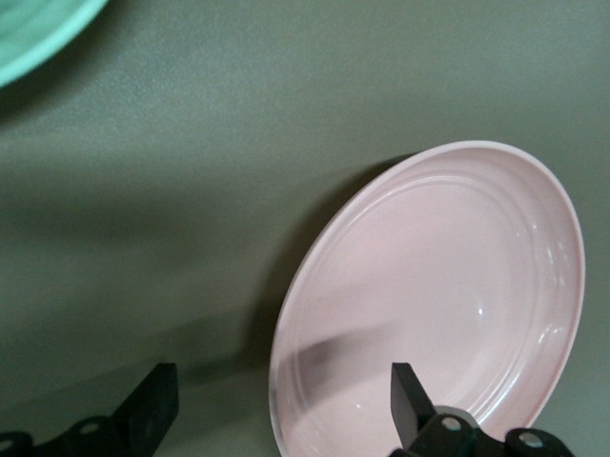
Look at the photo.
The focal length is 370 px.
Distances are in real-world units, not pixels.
the spot at pixel (551, 112) distance from the spot at pixel (475, 429):
19.3 centimetres
larger camera distance the spot at pixel (430, 129) or the spot at pixel (276, 371):
the spot at pixel (430, 129)
closest to lens, the spot at pixel (361, 231) or the spot at pixel (86, 234):
the spot at pixel (86, 234)
how much farther the spot at pixel (551, 112) is than the spot at pixel (497, 27):
2.8 centimetres
distance between the spot at pixel (430, 129) and the spot at pixel (361, 231):
6.3 centimetres
